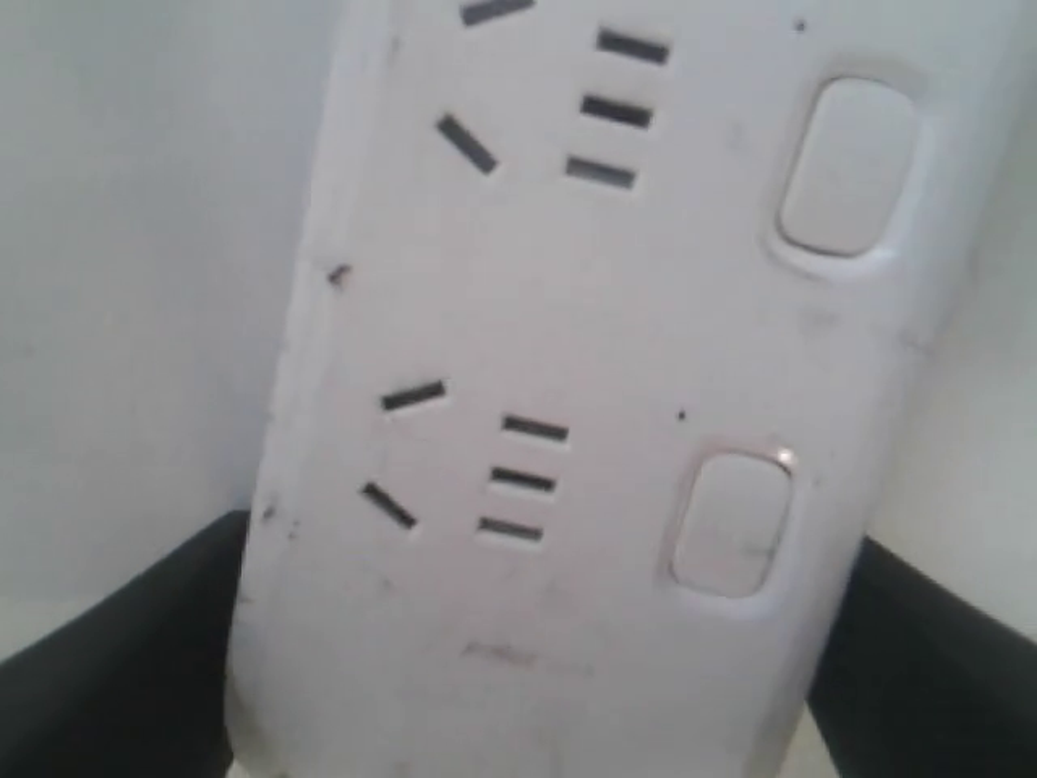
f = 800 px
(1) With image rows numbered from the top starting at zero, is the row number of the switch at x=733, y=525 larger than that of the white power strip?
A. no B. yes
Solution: B
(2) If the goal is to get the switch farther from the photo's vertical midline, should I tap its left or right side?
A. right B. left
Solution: B
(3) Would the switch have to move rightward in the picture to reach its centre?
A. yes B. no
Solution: B
